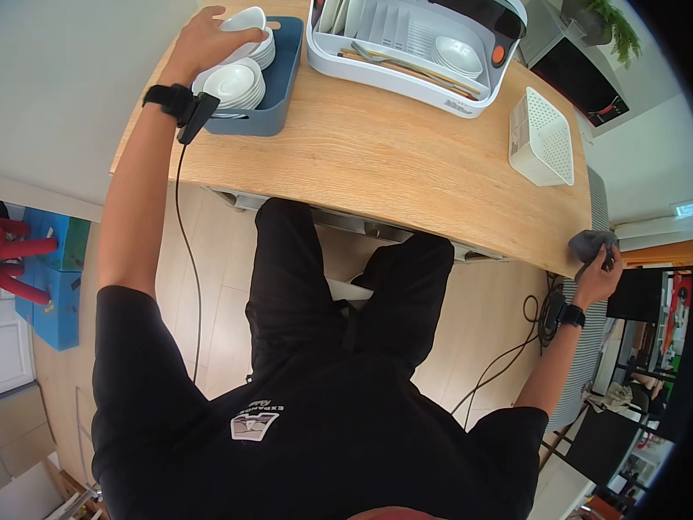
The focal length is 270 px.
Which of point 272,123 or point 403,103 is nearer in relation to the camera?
point 272,123

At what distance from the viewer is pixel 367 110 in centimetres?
43.6

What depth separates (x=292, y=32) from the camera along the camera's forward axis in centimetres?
35.8

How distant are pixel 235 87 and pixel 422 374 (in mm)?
1248

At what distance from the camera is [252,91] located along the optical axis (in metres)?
0.334

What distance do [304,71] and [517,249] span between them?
0.552 meters

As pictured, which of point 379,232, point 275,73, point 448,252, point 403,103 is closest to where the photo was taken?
point 275,73

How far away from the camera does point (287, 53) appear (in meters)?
0.380

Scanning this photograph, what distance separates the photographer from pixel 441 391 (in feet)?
3.682

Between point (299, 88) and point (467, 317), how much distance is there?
117.5cm

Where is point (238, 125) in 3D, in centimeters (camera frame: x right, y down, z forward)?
(-18.0, -23.6, 39.1)

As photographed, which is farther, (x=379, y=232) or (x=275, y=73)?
(x=379, y=232)

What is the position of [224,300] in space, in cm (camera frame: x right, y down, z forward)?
(-53.1, 18.1, 107.2)

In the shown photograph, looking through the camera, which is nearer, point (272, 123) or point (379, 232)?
point (272, 123)

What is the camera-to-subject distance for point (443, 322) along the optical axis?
116.1cm

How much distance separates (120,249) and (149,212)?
0.048 m

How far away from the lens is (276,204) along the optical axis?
0.653 m

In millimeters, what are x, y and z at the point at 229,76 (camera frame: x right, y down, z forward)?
(-174, -296, 320)

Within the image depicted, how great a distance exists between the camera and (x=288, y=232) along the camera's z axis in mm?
655

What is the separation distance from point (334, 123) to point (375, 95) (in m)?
0.112

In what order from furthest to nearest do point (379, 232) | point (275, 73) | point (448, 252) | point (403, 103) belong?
point (379, 232)
point (448, 252)
point (403, 103)
point (275, 73)

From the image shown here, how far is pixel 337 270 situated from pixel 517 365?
121.1cm

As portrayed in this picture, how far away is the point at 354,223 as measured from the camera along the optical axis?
1052mm
